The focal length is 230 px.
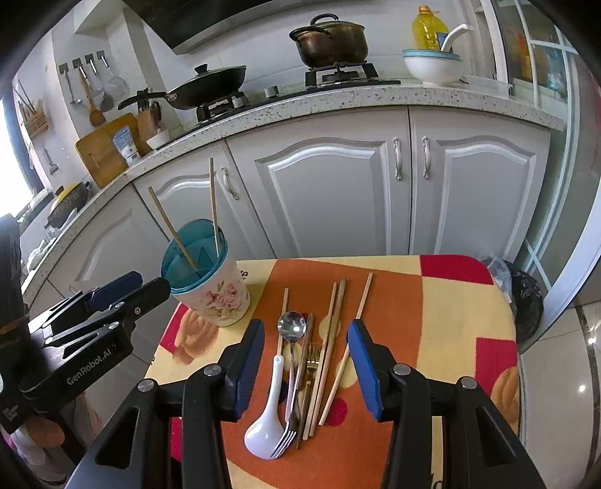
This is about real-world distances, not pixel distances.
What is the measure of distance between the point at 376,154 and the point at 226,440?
1.987ft

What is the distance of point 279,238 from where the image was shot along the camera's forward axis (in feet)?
2.39

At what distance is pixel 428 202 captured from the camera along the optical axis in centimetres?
52.7

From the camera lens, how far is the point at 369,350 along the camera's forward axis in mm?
92

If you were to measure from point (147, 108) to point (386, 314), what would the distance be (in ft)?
3.96

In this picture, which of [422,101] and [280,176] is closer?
[422,101]

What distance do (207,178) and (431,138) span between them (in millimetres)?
598

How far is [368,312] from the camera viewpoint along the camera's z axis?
317 mm

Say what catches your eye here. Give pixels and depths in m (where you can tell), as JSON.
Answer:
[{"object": "teal divided insert", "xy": [205, 278], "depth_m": 0.283}, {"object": "black bin bag", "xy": [522, 297]}, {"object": "white ceramic spoon", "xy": [267, 414], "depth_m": 0.245}, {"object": "metal spoon", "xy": [292, 327], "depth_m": 0.314}, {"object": "silver fork", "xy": [291, 425], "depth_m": 0.225}]

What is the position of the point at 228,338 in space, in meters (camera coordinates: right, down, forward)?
(-0.119, 0.115, 0.346)

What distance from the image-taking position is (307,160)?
1.700 feet

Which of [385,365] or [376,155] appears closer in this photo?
[385,365]

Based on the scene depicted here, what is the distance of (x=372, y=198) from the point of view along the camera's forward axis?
0.56 m

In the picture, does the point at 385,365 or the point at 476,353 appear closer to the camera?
the point at 385,365

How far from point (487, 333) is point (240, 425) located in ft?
1.16

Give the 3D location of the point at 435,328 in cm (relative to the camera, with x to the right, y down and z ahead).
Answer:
(18.0, 8.3, 26.9)

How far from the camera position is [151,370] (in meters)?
0.33

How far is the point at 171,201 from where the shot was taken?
67.9 centimetres
